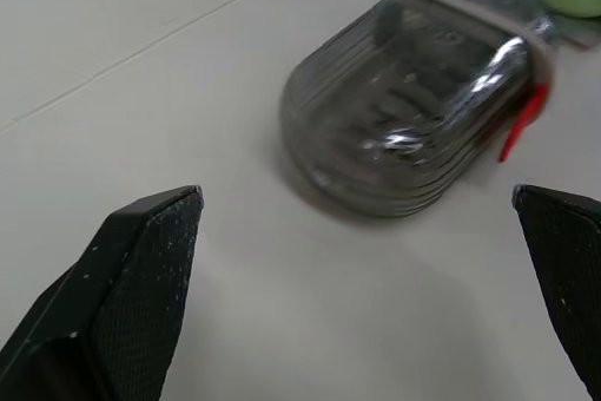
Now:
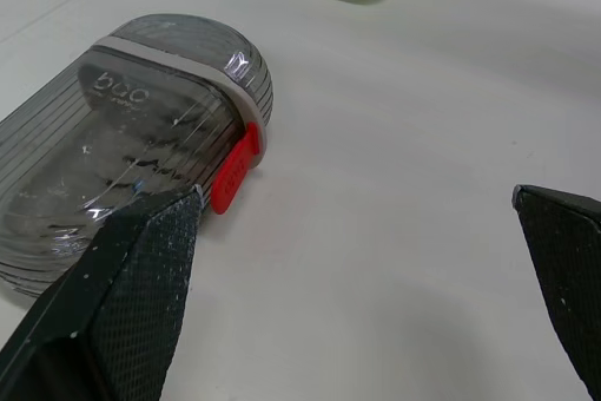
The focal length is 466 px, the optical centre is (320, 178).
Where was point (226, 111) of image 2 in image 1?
[523, 67]
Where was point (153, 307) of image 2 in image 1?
on the gripper
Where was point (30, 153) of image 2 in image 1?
[356, 71]
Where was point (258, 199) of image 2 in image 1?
[518, 160]
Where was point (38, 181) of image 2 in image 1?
[365, 95]
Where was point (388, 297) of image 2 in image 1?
out of view
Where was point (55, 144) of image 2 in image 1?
[377, 67]
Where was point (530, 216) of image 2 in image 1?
on the gripper
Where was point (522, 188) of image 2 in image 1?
on the gripper
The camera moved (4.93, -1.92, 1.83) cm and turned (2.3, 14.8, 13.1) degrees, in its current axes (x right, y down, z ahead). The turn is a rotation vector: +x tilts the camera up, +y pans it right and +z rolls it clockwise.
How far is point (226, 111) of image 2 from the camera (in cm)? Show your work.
Match in image 1: (523, 67)
Lens distortion: small
With the camera's turn undone = (523, 67) rotated by (-2.3, -14.8, -13.1) degrees = (366, 66)
Parallax in x = 366 - 226 = 140 px
Pixels from centre = 366 - 320 = 46 px
Depth = (focal length * move right - pixels from centre * move ahead) / parallax = (466 * 4.93 - 46 * 1.83) / 140 = (2297.38 - 84.18) / 140 = 2213.2 / 140 = 15.8 cm
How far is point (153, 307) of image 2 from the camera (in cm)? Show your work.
Match in image 1: it moves with the camera, so can't triangulate
Depth by eye: about 7.4 cm
